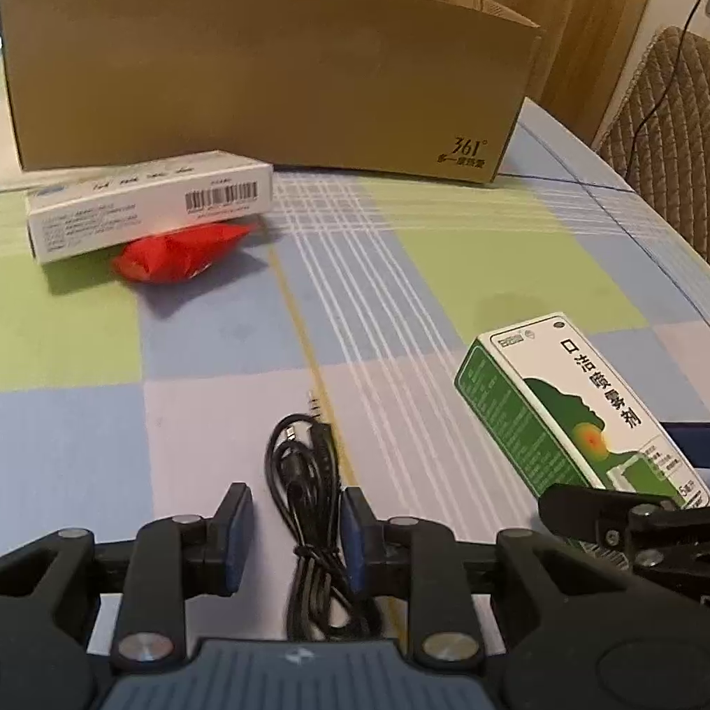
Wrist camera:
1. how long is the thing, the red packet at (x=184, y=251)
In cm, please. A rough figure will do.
Roughly 6 cm
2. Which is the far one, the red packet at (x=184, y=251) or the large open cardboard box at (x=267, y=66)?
The large open cardboard box
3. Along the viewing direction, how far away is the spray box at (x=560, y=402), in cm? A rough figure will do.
Roughly 18 cm
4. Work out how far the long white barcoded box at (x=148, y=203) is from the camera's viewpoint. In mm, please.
Roughly 224 mm
